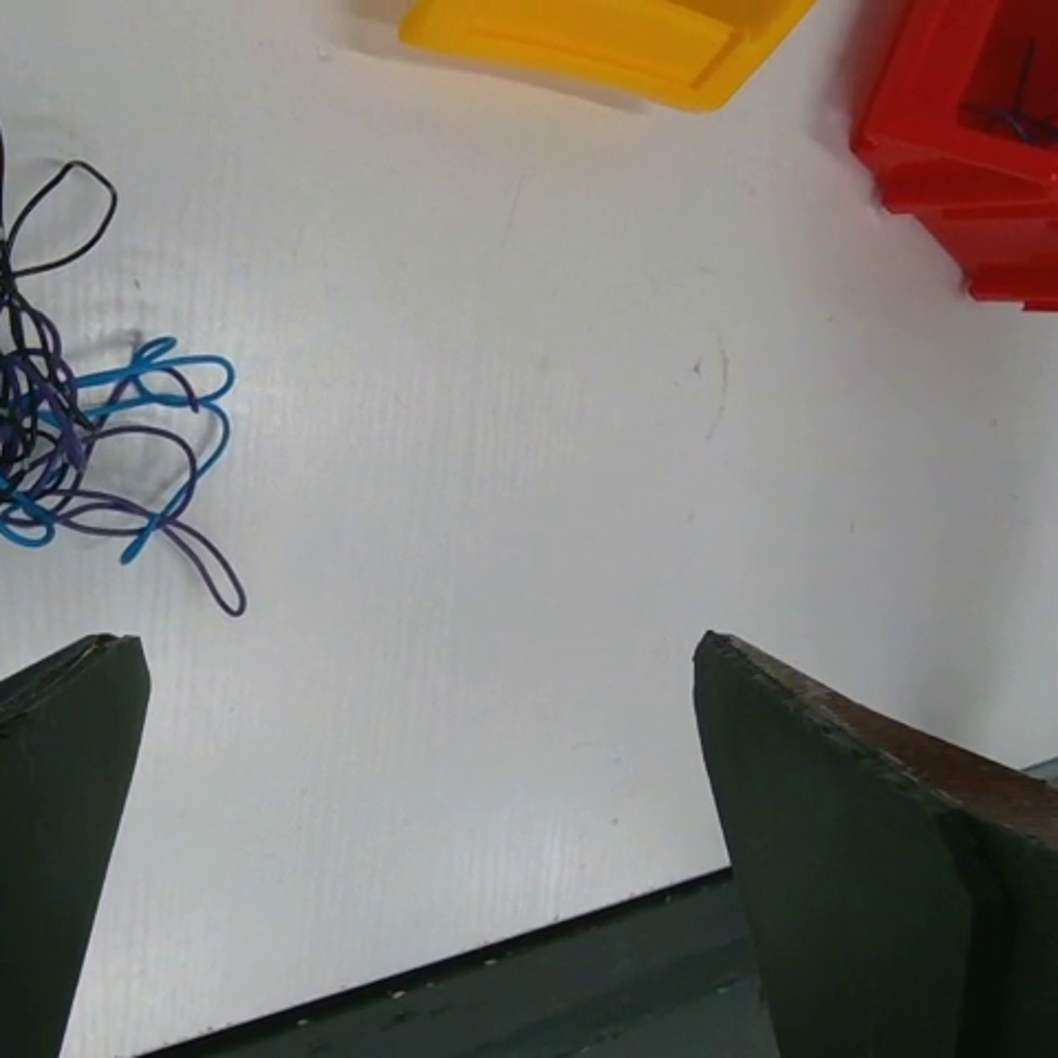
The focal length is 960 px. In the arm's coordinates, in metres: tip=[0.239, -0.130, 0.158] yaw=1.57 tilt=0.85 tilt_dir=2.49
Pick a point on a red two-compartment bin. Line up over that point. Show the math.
Red two-compartment bin: at (1056, 225)
Spot straight below the gripper: (140, 513)
Offset right in the image ≈ 0.344 m
Offset up in the image ≈ 0.085 m
Image right, in the arm's axes = (cos(yaw), sin(yaw)) = (cos(1.57), sin(1.57)) = (0.001, 1.000)
Image up, in the arm's axes = (-sin(yaw), cos(yaw)) = (-1.000, 0.001)
Move = offset right × image right + offset up × image up = 0.344 × (0.001, 1.000) + 0.085 × (-1.000, 0.001) = (-0.085, 0.344) m
Target = tip + move = (0.239, -0.130) + (-0.085, 0.344) = (0.154, 0.214) m
Distance to move = √((-0.085)² + 0.344²) = 0.354 m
Lined up already (within 0.02 m)? 0.354 ≥ 0.02, so no
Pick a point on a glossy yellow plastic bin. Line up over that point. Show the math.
Glossy yellow plastic bin: at (668, 49)
Spot straight below the gripper: (140, 513)
Offset right in the image ≈ 0.152 m
Offset up in the image ≈ 0.126 m
Image right, in the arm's axes = (cos(yaw), sin(yaw)) = (cos(1.57), sin(1.57)) = (0.001, 1.000)
Image up, in the arm's axes = (-sin(yaw), cos(yaw)) = (-1.000, 0.001)
Move = offset right × image right + offset up × image up = 0.152 × (0.001, 1.000) + 0.126 × (-1.000, 0.001) = (-0.126, 0.152) m
Target = tip + move = (0.239, -0.130) + (-0.126, 0.152) = (0.113, 0.022) m
Distance to move = √((-0.126)² + 0.152²) = 0.197 m
Lined up already (within 0.02 m)? 0.197 ≥ 0.02, so no
